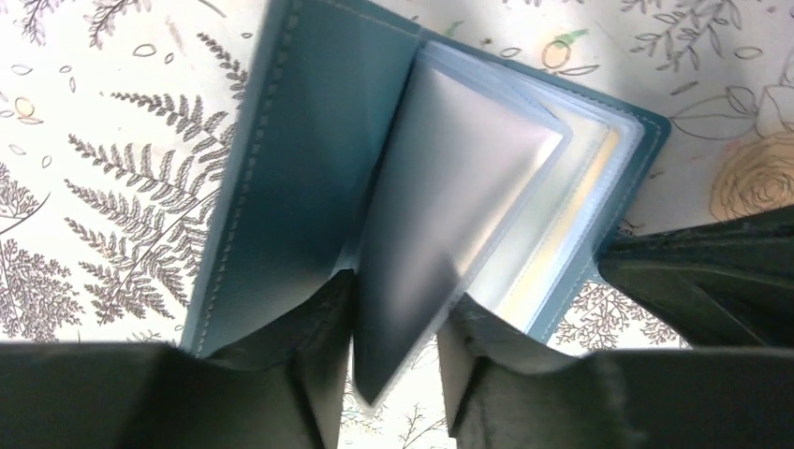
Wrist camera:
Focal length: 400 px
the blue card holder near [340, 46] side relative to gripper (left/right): Left.
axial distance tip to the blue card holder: 0.006 m.
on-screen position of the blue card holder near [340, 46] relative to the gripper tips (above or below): Above.
